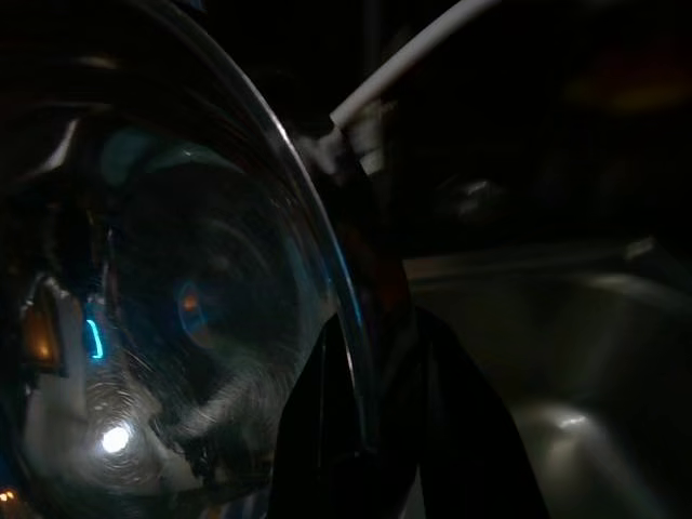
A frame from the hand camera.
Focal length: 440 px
Measured from the camera, the spot at <67, 463> is 6 inches away.
The spot at <240, 262> lies at roughly 5 inches from the camera.
A straight line from the spot at <69, 350> to the spot at <574, 359> would be 18 inches long.
The spot at <224, 487> sits 5 inches from the camera.
